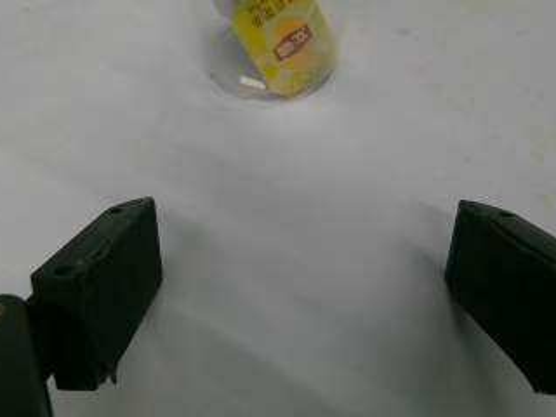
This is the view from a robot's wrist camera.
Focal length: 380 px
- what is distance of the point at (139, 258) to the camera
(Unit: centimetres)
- 8 cm.
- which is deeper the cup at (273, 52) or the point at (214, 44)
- The point at (214, 44).
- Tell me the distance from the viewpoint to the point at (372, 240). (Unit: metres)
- 0.11 m.
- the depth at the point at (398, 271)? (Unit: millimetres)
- 102 mm.
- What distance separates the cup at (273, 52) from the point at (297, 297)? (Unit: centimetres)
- 8 cm.
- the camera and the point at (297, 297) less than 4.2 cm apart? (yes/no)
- No.
